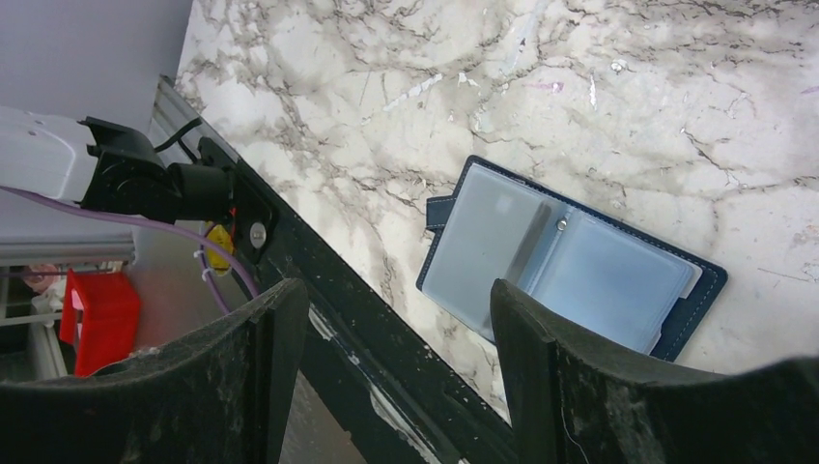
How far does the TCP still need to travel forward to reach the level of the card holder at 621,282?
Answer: About 0.035 m.
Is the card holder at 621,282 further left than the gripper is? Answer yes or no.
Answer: No.
